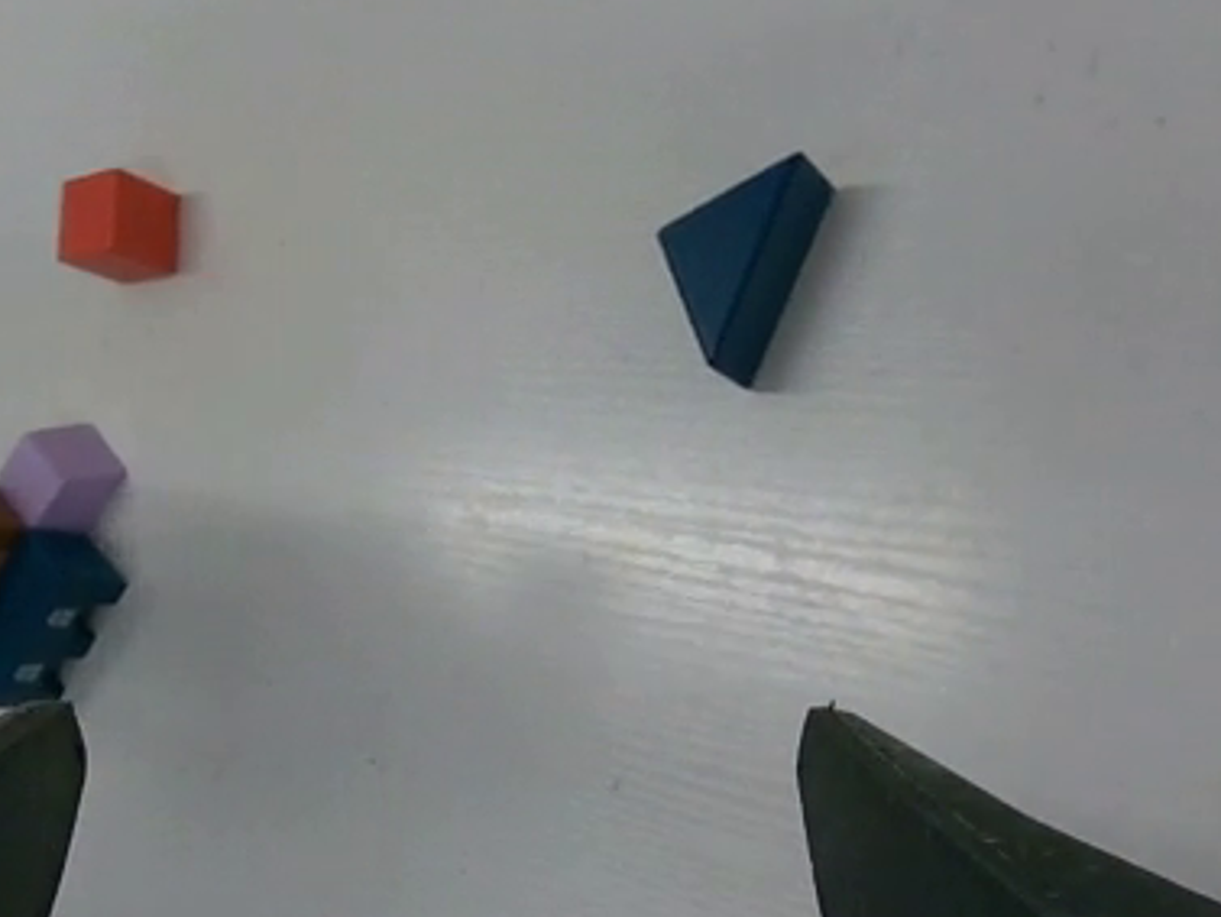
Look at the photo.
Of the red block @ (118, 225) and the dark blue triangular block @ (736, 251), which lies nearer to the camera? The dark blue triangular block
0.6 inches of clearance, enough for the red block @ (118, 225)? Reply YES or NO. NO
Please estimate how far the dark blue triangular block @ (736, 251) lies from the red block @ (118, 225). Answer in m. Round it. 0.22 meters
